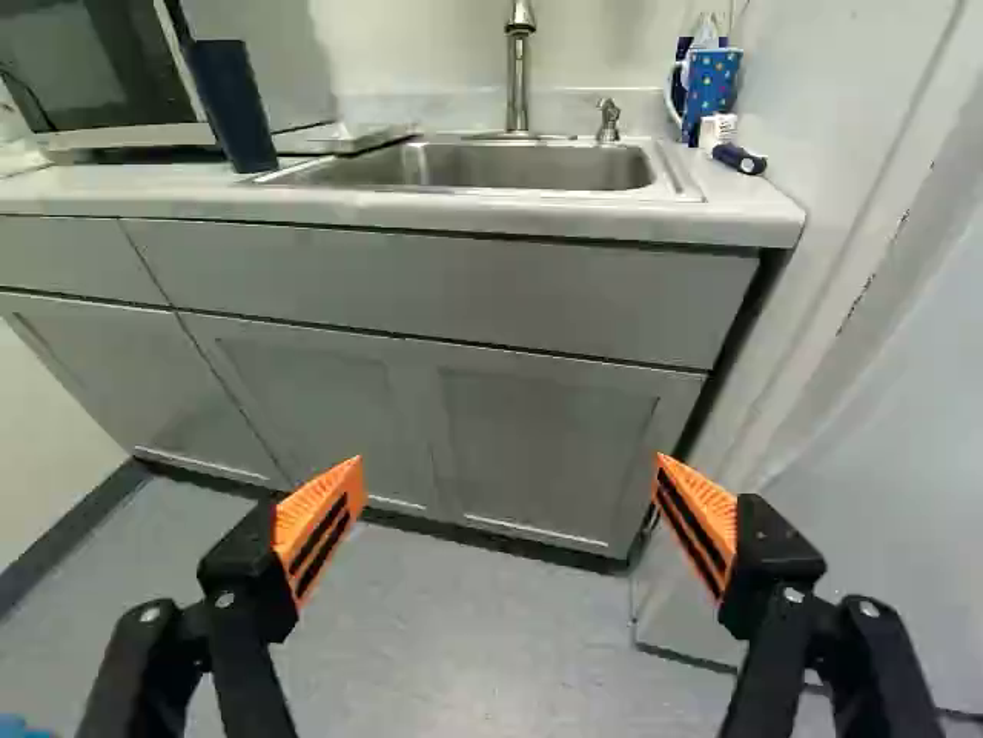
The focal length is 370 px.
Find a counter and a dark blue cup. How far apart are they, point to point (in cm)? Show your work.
Counter: at (163, 189), depth ≈ 53.6 cm
Dark blue cup: at (232, 109), depth ≈ 53.6 cm
Gap in the image plane ≈ 15.8 cm
Depth gap = 53.6 − 53.6 = 0.0 cm
Distance = √(gap in the image plane² + depth gap²) = √(15.8² + 0.0²) = 15.8 cm
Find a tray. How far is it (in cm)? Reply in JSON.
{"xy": [346, 139], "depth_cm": 69.1}
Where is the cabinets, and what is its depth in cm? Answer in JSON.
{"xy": [321, 391], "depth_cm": 72.2}
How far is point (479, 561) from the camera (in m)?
0.936
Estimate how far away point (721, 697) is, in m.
0.717
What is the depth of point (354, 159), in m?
0.705
